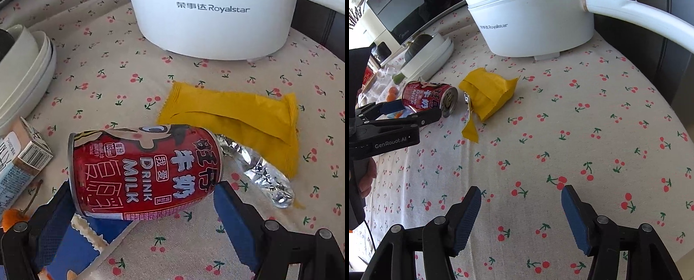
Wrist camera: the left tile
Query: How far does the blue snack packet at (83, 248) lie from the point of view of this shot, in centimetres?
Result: 11.1 cm or so.
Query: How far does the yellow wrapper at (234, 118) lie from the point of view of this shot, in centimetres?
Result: 15.3 cm or so.
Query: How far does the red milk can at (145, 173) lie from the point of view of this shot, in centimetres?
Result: 9.8 cm or so.
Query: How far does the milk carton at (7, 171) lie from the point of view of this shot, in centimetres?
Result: 13.4 cm or so.
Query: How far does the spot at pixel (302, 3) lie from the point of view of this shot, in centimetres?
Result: 28.0 cm or so.
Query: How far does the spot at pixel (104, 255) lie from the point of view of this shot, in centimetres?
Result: 11.8 cm or so.
